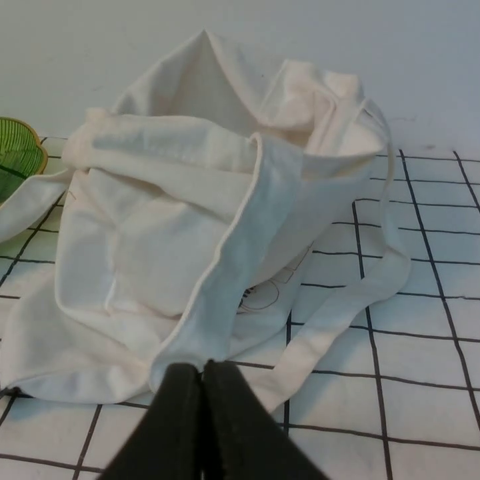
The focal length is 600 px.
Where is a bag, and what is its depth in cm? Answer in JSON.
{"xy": [218, 169], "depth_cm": 32.3}
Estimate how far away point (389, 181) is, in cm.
48.3
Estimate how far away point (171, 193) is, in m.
0.311
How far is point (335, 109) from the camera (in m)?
0.400
